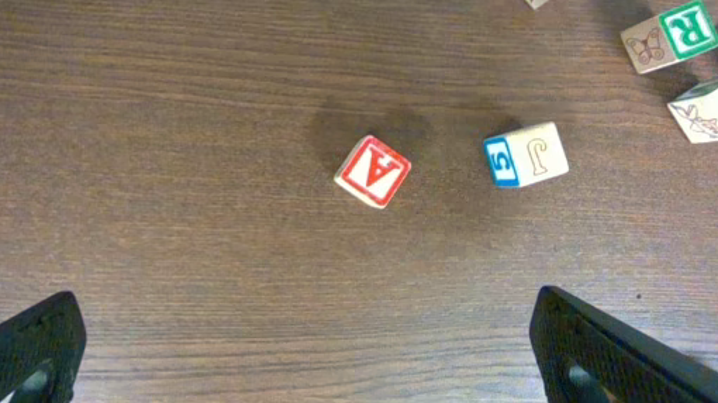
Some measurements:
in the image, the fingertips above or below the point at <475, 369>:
above
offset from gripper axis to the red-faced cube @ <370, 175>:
right: 1 in and down: 2 in
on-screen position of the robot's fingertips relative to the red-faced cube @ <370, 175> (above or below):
below
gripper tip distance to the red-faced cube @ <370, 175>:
6 in
